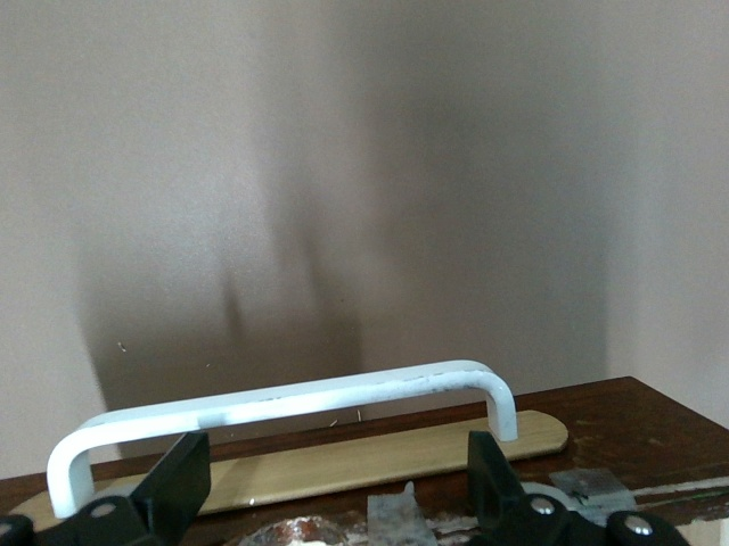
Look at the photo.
For alignment with the handle at (284, 399), is a rightward move of the end effector required?
No
